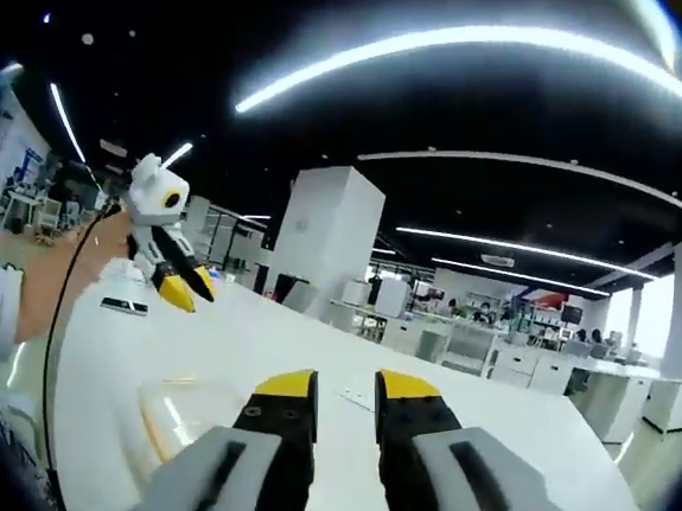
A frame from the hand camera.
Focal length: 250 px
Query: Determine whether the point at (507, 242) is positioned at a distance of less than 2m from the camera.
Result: no
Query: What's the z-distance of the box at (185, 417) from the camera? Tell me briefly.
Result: The box at (185, 417) sits about 0.26m away.
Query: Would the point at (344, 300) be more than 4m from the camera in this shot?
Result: no
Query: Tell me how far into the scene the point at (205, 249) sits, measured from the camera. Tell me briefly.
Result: I'd say 5.18m.
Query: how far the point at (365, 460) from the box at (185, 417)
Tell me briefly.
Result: 0.28m
